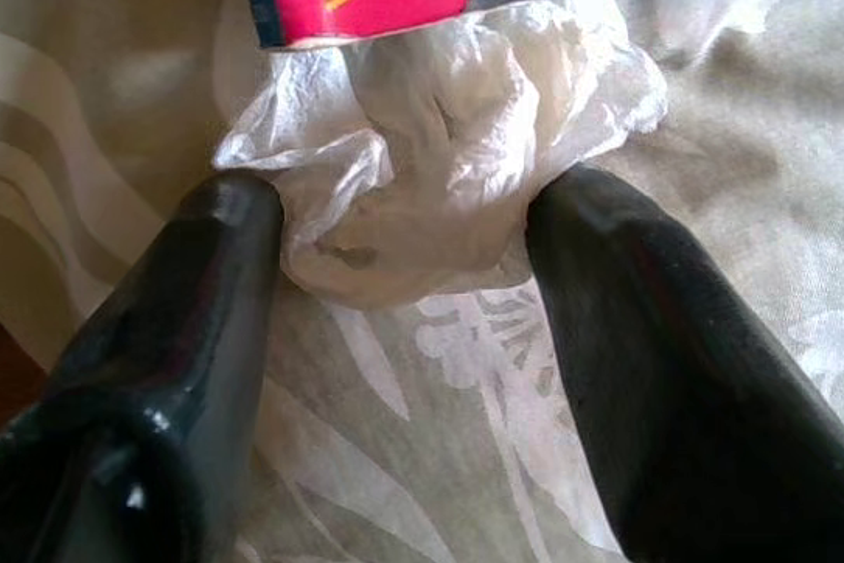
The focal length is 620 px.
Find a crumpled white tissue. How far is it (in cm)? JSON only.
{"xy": [442, 139], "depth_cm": 9.4}
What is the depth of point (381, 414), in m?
0.127
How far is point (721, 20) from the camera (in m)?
0.108
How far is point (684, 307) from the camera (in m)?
0.062
